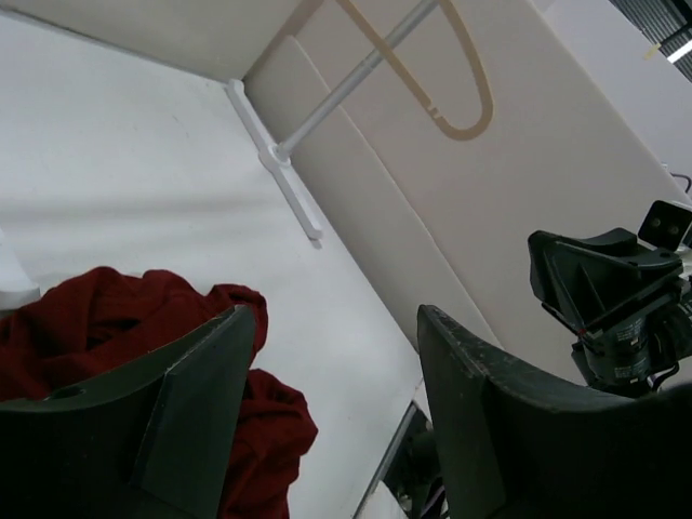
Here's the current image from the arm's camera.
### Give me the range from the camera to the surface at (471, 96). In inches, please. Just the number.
30.6

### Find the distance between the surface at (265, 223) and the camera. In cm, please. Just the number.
67.5

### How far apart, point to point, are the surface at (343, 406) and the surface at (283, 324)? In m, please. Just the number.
0.138

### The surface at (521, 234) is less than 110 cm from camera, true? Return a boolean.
true

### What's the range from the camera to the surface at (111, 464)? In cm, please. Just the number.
6.3

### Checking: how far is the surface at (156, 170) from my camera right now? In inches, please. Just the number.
21.2

